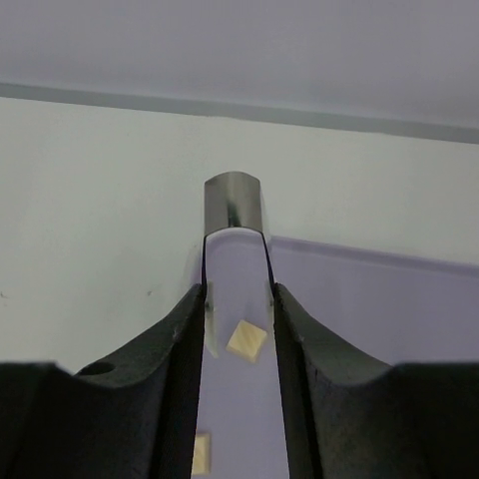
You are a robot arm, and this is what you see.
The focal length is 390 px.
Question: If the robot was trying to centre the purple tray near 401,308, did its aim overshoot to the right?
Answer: no

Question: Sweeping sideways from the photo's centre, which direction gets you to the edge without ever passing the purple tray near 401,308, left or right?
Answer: left

